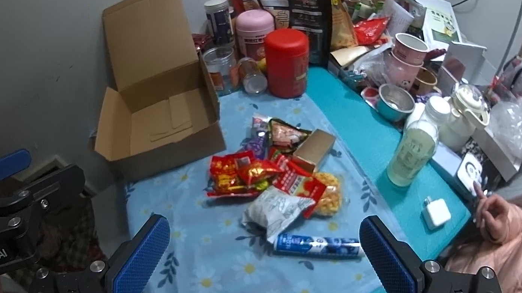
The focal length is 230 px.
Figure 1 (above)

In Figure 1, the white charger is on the right.
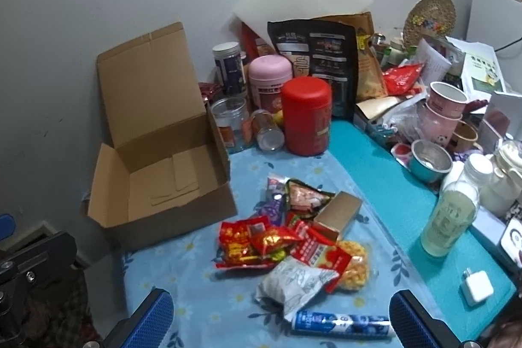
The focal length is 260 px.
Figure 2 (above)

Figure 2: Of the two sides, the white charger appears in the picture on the right.
